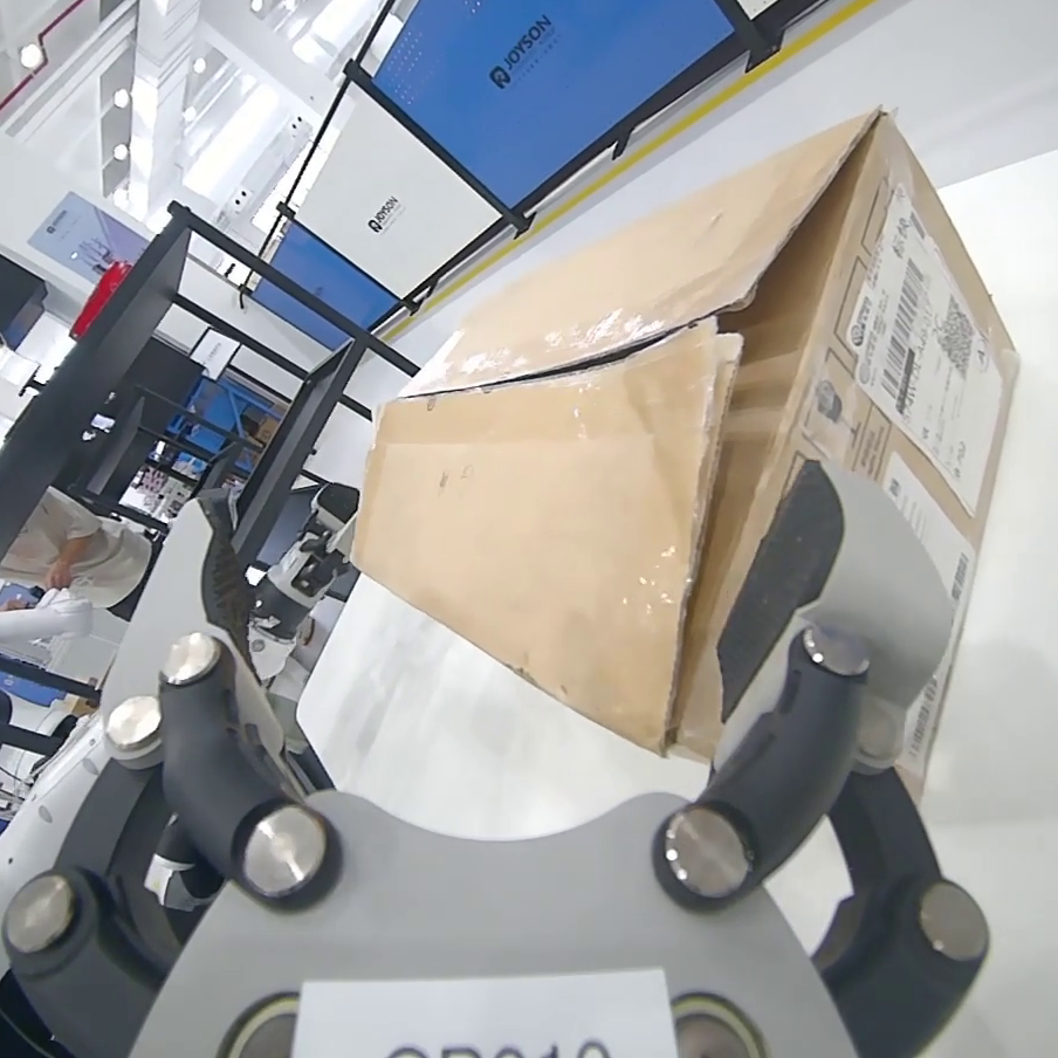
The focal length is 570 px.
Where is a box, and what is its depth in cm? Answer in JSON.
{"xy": [572, 486], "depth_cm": 21.5}
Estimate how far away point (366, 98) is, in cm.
260.7
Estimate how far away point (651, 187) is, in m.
2.15
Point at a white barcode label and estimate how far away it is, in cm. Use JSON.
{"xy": [927, 365], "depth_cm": 22.3}
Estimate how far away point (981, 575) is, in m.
0.25
